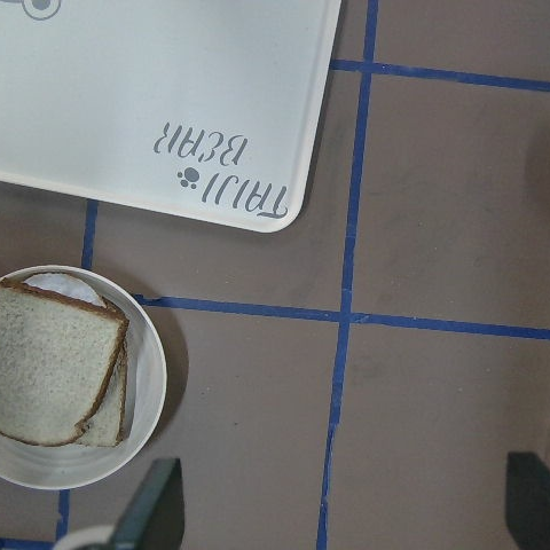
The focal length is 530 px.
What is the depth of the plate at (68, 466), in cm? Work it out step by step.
Actual size ≈ 20.0 cm
Edge pixels: (53, 266), (53, 488)
Size in pixels = 488 - 266 = 222 px
Depth = focal length · actual size / size in pixels = 530 · 20.0 / 222 = 47.7 cm
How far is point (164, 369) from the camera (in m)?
0.473
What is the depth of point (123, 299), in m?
0.479
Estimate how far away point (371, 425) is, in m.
0.506
